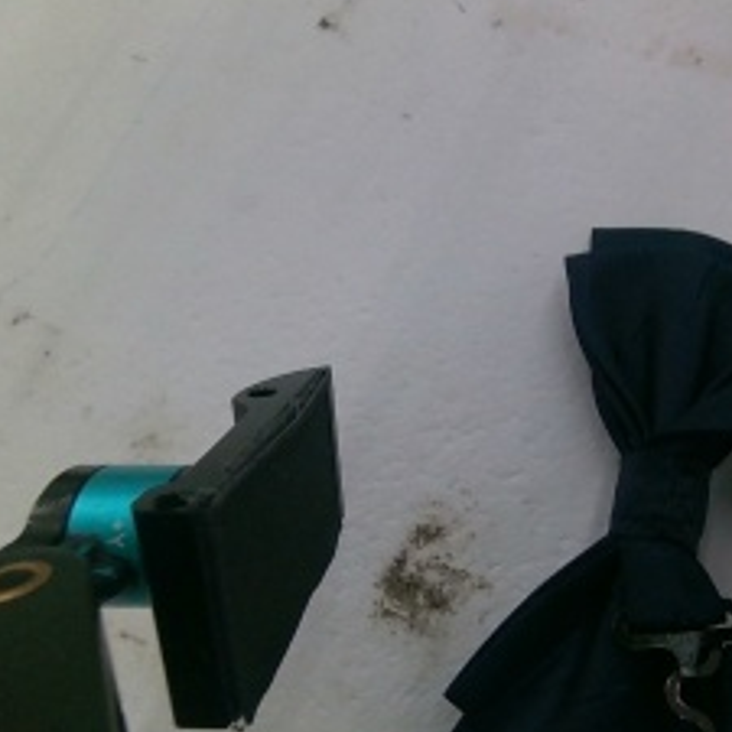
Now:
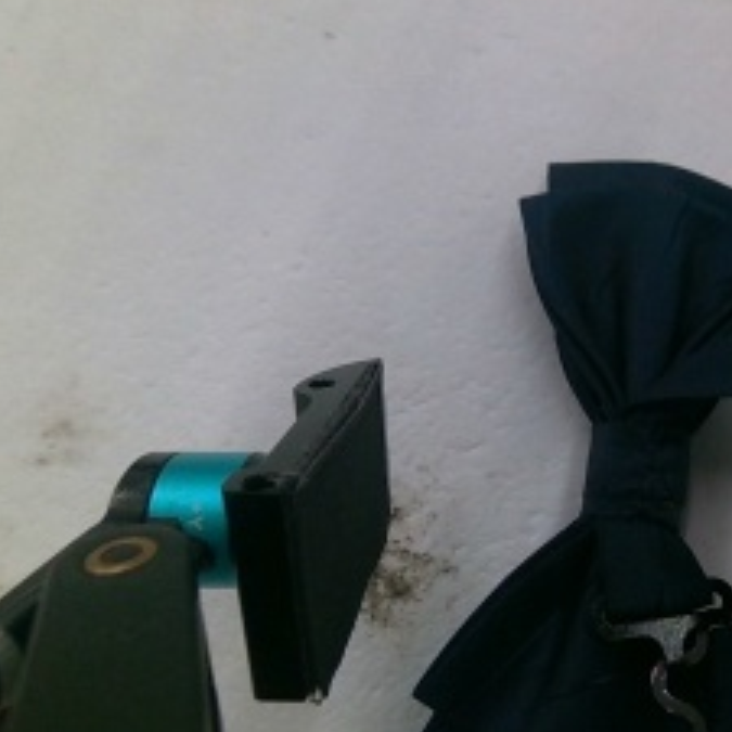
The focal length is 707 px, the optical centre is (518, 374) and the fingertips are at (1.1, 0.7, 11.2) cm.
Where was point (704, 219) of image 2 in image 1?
[728, 280]
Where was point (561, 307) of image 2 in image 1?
[597, 350]
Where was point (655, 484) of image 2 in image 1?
[676, 508]
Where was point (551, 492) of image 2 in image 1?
[581, 520]
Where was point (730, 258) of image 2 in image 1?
out of view
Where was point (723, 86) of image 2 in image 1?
out of view
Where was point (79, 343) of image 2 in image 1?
[171, 367]
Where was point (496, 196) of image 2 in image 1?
[544, 256]
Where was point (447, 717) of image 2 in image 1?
[473, 720]
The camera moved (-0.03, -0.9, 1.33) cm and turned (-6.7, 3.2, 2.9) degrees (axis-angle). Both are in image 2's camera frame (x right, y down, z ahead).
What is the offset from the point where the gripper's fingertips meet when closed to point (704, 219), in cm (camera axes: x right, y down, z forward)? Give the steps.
Match in image 1: (728, 280)
Lens distortion: small
With the camera's turn undone = (728, 280) rotated by (6.7, -3.2, -2.9) degrees = (683, 186)
Disparity in y = 186 - 219 = -33 px
Pixels from centre = 186 - 374 = -188 px
Depth = (focal length × move down - pixels from centre × move ahead) / disparity = (707 × (-0.9) - (-188) × 1.33) / (-33) = (-636.3 - (-250.04)) / (-33) = -386.26 / (-33) = 11.7 cm
Right of the camera = (x - centre x) × depth / focal length = (704 - 518) × 11.7 / 707 = 3.1 cm
Down from the camera = (y - centre y) × depth / focal length = (219 - 374) × 11.7 / 707 = -2.6 cm
Offset = (right, down, depth) - fingertips = (3.1, -2.6, 11.7) - (1.1, 0.7, 11.2) = (2.0, -3.3, 0.5) cm
Would closing now pinch that exact spot? no
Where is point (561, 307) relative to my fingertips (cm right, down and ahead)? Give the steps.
Match in image 1: (597, 350)
Lens distortion: small
With the camera's turn undone = (597, 350) rotated by (6.7, -3.2, -2.9) degrees = (554, 264)
Disparity in y = 264 - 307 = -43 px
Pixels from centre = 264 - 374 = -110 px
Depth = (focal length × move down - pixels from centre × move ahead) / disparity = (707 × (-0.9) - (-110) × 1.33) / (-43) = (-636.3 - (-146.3)) / (-43) = -490 / (-43) = 11.4 cm
Right of the camera = (x - centre x) × depth / focal length = (561 - 518) × 11.4 / 707 = 0.7 cm
Down from the camera = (y - centre y) × depth / focal length = (307 - 374) × 11.4 / 707 = -1.1 cm
Offset = (right, down, depth) - fingertips = (0.7, -1.1, 11.4) - (1.1, 0.7, 11.2) = (-0.4, -1.8, 0.2) cm
Would closing now pinch that exact spot? maybe
